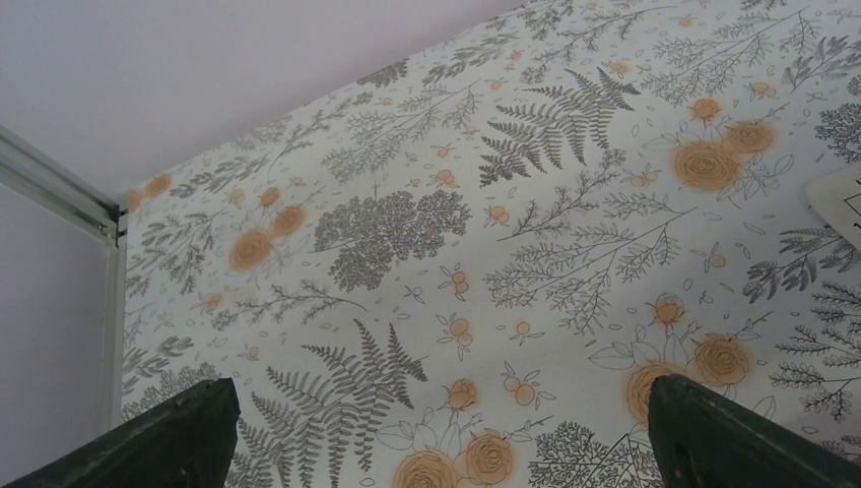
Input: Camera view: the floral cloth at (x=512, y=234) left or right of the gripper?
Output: right
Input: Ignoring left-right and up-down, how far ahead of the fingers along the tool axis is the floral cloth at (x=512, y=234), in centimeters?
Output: 22.7
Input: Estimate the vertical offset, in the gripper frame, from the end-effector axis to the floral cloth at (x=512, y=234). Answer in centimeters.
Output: down: 6.0
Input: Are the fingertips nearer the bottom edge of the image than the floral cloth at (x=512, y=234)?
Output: yes
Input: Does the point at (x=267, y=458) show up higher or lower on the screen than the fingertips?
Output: lower
